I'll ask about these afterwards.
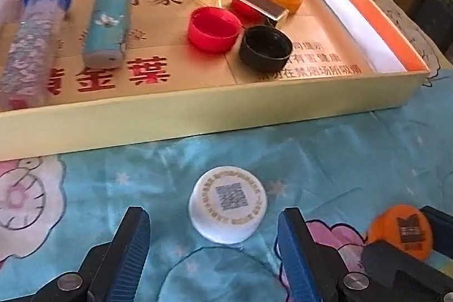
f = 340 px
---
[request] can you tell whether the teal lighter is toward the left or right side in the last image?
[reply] Left.
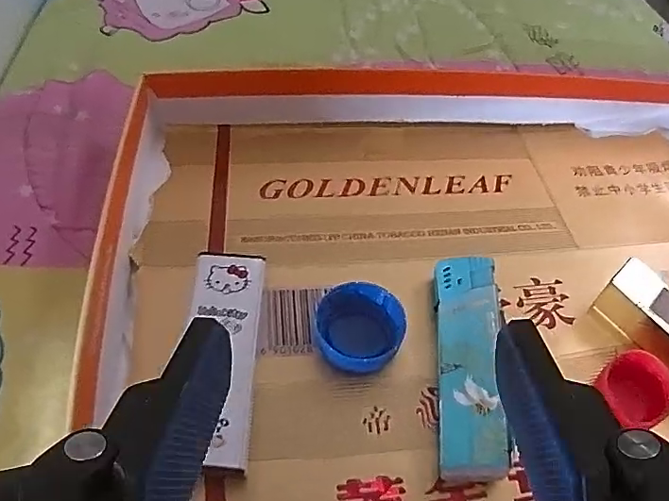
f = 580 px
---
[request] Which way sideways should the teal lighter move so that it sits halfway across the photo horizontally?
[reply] Left.
